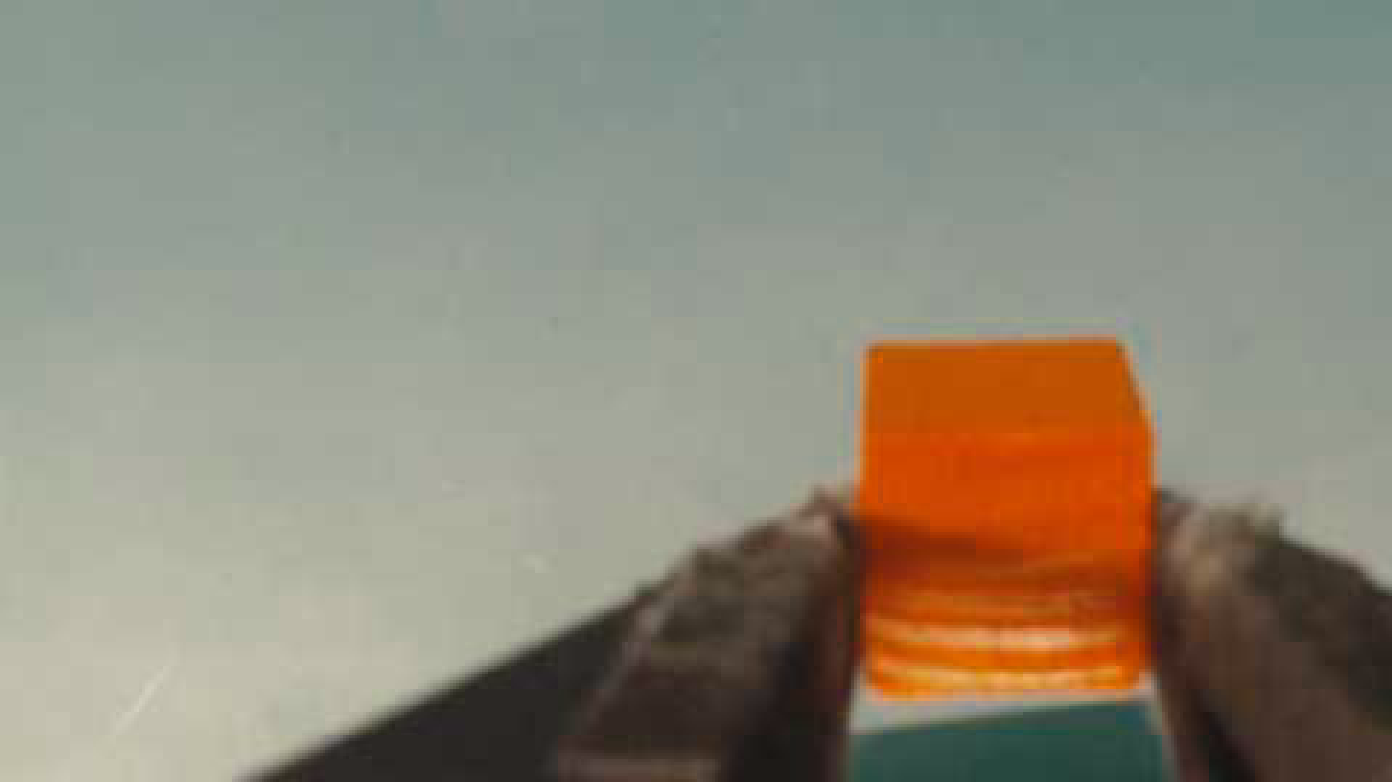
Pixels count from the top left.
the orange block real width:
2 centimetres
